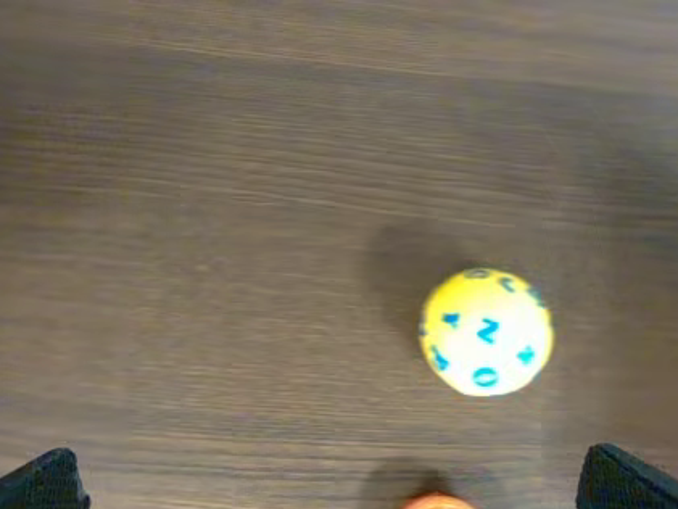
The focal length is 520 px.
If you push the yellow ball sideways from its left side, as seen from the camera, does it move away from the gripper or toward the gripper?

away from the gripper

After a pan to centre the yellow ball that goes twice as far as needed, on which side of centre does the yellow ball end up, left or right?

left

